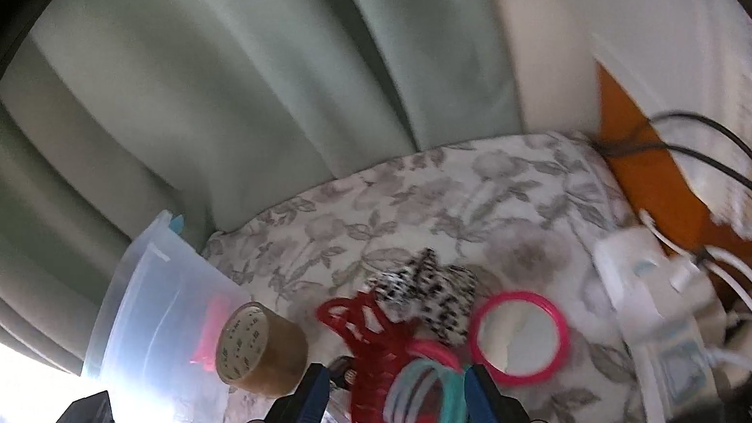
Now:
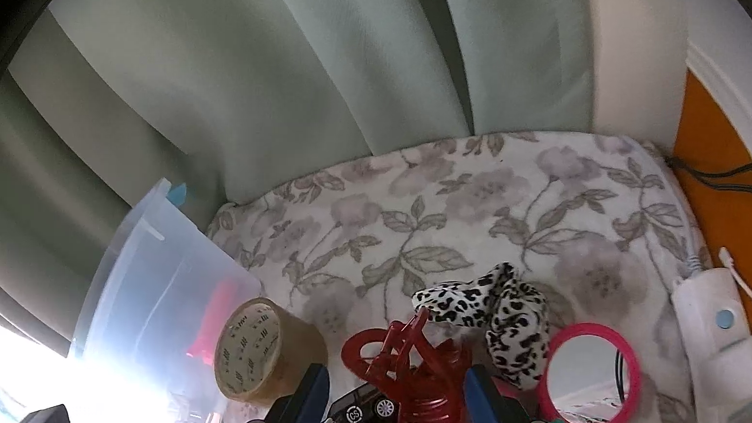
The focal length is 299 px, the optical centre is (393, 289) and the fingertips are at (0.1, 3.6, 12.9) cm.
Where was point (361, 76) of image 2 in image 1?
[318, 114]
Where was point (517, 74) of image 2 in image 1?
[446, 95]
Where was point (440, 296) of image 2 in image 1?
[382, 280]
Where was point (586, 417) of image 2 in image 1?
[517, 368]
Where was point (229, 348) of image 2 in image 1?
[227, 347]
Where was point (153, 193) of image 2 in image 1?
[157, 223]
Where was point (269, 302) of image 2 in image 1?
[258, 304]
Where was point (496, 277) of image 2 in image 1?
[419, 259]
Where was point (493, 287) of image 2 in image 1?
[418, 267]
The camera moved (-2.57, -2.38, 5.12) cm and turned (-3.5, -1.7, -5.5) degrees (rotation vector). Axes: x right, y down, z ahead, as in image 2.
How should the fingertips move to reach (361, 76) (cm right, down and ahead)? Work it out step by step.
Match in image 1: (318, 114)
Lens distortion: too large to triangulate
Estimated depth ≈ 20.7 cm
Right of the camera ≈ -2.7 cm
Down from the camera ≈ -18.2 cm
From the fingertips = (right, down, depth) - fingertips = (-2.7, -18.2, 20.7) - (0.1, 3.6, 12.9) = (-2.8, -21.8, 7.8) cm
Would the fingertips close on that exact spot? no
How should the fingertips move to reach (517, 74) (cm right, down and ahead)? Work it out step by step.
Match in image 1: (446, 95)
Lens distortion: too large to triangulate
Estimated depth ≈ 19.1 cm
Right of the camera ≈ 10.7 cm
Down from the camera ≈ -18.5 cm
From the fingertips = (right, down, depth) - fingertips = (10.7, -18.5, 19.1) - (0.1, 3.6, 12.9) = (10.6, -22.1, 6.2) cm
Would the fingertips close on that exact spot? no
